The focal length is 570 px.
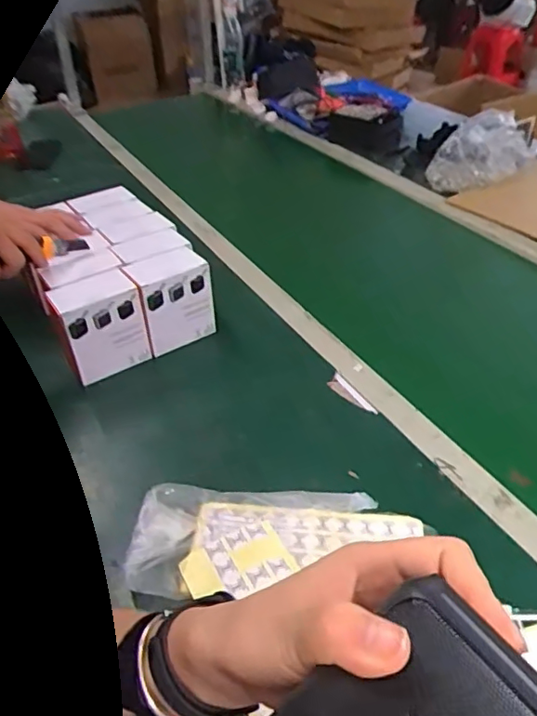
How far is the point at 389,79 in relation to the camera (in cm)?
259.0

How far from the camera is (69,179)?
1.301m

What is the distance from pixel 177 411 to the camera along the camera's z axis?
706mm

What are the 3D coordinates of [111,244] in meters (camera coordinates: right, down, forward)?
(-0.226, -0.163, 0.821)

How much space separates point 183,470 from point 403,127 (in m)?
1.210

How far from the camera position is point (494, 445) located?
1022mm

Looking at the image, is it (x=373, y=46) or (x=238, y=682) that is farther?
(x=373, y=46)

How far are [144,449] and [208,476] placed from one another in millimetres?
87

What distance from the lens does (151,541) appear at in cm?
54.0

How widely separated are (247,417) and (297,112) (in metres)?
1.178

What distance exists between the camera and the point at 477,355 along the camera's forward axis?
1087 mm

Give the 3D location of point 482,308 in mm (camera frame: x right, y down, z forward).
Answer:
(409, -95, 1094)

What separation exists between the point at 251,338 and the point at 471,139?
765 mm

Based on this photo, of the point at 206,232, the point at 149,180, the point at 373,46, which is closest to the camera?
the point at 206,232

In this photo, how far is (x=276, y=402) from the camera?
71.4 centimetres

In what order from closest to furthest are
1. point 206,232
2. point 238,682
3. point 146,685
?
point 238,682
point 146,685
point 206,232

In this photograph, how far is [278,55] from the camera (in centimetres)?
202.1

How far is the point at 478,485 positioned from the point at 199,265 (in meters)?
0.437

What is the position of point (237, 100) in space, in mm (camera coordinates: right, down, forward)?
(-98, -808, 1798)

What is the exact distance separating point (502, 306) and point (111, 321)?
708mm

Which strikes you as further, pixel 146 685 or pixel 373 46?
pixel 373 46

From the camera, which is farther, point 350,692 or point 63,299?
point 63,299

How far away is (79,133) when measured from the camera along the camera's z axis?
1.531m
